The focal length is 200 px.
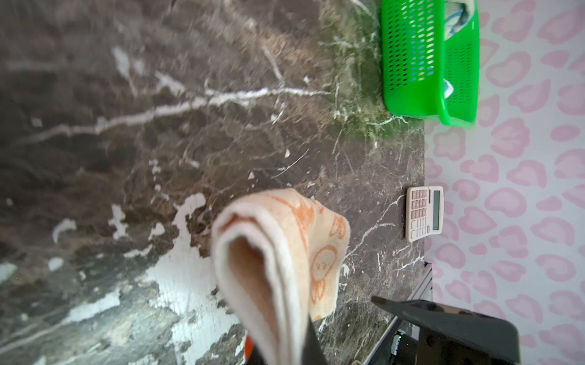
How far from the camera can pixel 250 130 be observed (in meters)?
0.198

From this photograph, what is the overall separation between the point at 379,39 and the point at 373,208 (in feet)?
0.933

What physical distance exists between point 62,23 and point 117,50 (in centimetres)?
2.5

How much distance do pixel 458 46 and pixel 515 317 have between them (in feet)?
2.201

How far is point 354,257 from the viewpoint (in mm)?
333

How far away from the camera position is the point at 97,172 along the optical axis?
126 millimetres

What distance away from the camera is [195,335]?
0.168m

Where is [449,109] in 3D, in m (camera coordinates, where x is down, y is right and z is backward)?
(-0.180, 0.438, -0.544)

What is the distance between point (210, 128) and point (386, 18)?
37.0cm

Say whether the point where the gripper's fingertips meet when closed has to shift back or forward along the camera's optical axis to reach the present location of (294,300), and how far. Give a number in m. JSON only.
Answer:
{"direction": "back", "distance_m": 0.026}

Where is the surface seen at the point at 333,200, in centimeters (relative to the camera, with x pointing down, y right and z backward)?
(2.6, 6.9, -29.0)

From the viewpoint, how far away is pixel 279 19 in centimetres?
21.6

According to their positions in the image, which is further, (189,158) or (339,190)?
(339,190)

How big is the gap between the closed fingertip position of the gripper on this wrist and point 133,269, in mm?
112

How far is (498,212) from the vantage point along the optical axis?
0.529 m

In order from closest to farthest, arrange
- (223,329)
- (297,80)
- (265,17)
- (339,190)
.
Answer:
(223,329)
(265,17)
(297,80)
(339,190)

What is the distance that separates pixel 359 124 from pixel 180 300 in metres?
0.314

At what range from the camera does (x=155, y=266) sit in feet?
0.487

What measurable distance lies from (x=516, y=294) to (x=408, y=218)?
37.3 centimetres

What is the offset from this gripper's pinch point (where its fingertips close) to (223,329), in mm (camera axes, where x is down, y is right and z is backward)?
(74, -54, -90)

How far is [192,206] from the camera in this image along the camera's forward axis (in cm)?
16.4

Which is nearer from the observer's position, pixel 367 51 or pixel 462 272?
pixel 367 51

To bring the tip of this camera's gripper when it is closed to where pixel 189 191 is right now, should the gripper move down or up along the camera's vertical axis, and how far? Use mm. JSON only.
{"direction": "up", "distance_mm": 43}

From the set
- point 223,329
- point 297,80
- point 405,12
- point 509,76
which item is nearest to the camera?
point 223,329

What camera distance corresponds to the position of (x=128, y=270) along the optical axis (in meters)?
0.138

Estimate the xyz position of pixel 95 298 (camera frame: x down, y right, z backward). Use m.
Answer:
(0.068, -0.117, -0.127)

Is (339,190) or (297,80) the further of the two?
(339,190)
